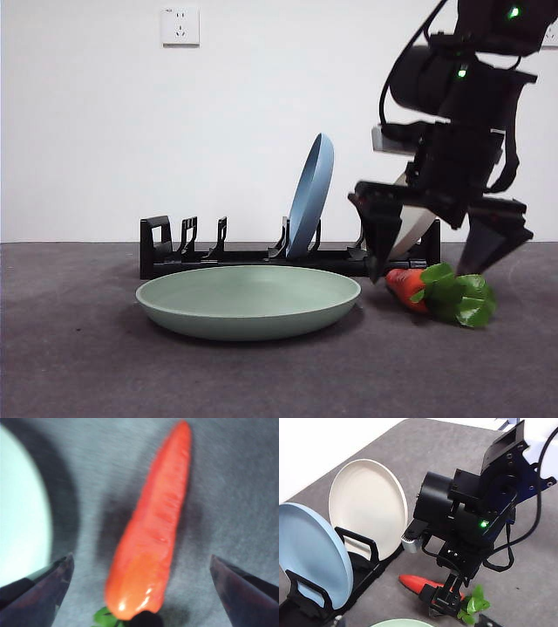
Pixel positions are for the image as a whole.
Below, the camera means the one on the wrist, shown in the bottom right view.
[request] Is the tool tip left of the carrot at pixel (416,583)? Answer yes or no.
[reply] Yes
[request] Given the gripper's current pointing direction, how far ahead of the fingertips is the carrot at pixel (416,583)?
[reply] 16.2 inches
